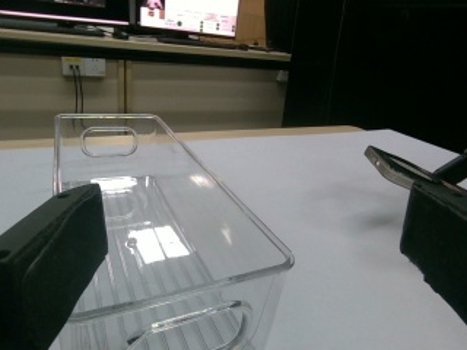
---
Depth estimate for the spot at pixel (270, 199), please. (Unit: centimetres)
Maybe 34.9cm.
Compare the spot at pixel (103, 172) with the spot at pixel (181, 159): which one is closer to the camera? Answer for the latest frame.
The spot at pixel (181, 159).
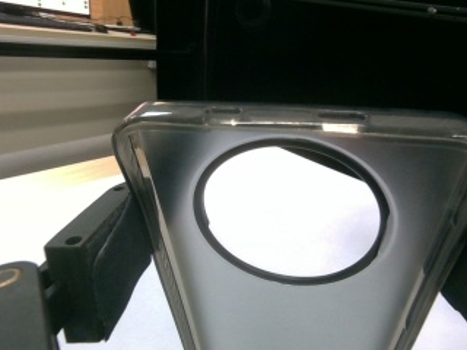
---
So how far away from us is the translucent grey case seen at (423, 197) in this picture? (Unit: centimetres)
Around 6.5cm.
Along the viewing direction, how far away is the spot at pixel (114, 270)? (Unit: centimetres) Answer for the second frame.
Estimated at 7.3cm.
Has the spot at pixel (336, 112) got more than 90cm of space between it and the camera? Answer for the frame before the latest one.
Yes
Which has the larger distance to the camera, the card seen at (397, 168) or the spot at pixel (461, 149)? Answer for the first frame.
The spot at pixel (461, 149) is further.
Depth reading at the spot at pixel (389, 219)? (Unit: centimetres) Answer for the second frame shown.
7.0cm from the camera.
